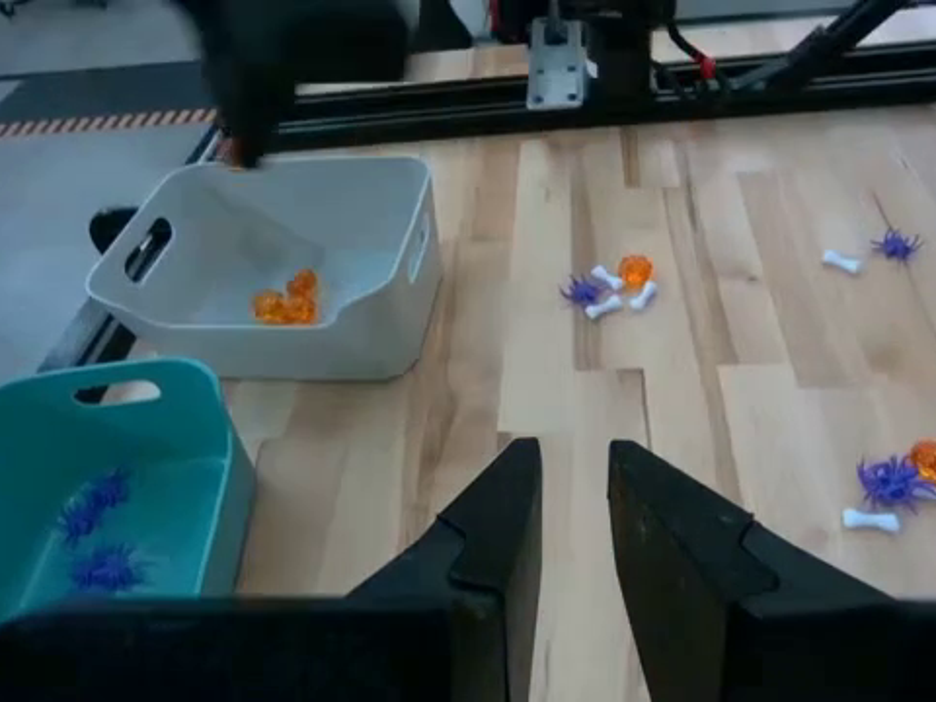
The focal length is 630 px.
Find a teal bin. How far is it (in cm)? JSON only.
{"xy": [16, 457], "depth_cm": 33.8}
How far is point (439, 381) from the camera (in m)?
0.399
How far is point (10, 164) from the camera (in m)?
2.408
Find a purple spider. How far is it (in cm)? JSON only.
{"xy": [892, 480], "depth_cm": 31.6}
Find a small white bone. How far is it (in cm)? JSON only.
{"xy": [857, 519], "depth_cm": 30.8}
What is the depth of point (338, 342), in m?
0.368
